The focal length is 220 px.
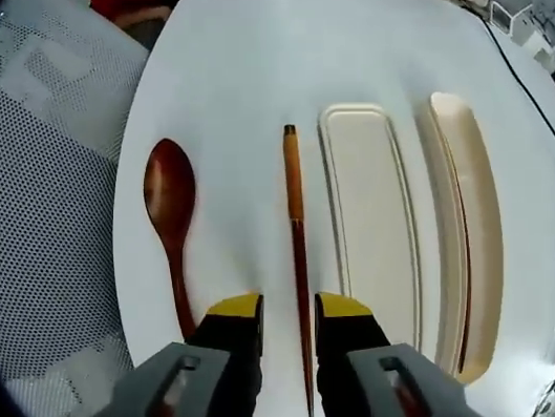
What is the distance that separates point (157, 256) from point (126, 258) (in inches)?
1.21

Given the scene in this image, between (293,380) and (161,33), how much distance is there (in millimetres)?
367

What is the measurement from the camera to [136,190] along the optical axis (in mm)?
143

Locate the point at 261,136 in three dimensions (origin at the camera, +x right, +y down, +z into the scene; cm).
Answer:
(-1.1, -4.9, 14.5)

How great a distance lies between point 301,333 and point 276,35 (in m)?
0.246

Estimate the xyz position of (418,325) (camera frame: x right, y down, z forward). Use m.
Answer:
(0.097, 0.083, 0.117)

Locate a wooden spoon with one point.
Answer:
(170, 203)

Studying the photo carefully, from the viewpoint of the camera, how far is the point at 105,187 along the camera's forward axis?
0.155 metres

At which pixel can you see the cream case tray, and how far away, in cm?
(367, 213), 13.2 cm

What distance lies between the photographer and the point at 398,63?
154mm

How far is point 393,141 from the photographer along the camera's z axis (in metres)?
0.139

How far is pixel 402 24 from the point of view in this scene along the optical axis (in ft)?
0.550

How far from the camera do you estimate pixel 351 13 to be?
17.1cm

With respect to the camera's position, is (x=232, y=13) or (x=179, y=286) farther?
(x=232, y=13)

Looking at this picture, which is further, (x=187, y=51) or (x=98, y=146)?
(x=187, y=51)

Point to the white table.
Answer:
(241,77)

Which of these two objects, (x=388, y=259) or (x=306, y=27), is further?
(x=306, y=27)

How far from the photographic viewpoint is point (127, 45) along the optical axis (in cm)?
14.6

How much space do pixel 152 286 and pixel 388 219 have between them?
0.542 ft

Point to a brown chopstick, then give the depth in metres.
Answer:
(294, 192), 0.135 metres

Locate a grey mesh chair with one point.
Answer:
(31, 192)

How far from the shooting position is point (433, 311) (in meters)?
0.118
